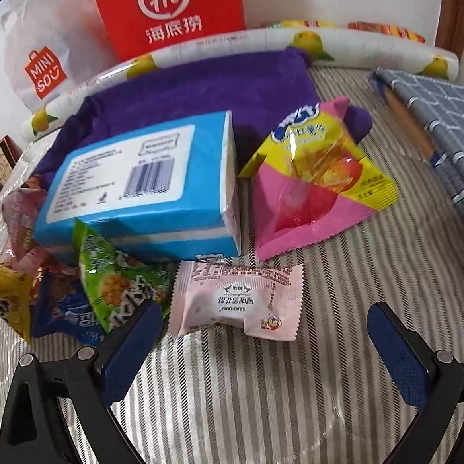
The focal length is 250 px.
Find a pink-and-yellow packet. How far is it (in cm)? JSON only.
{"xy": [311, 185], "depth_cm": 14.7}
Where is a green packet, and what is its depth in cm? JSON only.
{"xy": [116, 276], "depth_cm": 11.3}
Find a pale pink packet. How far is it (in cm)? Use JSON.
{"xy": [238, 300], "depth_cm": 12.7}
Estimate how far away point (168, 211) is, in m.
0.12
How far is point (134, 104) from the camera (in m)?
0.29
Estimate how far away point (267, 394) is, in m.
0.12
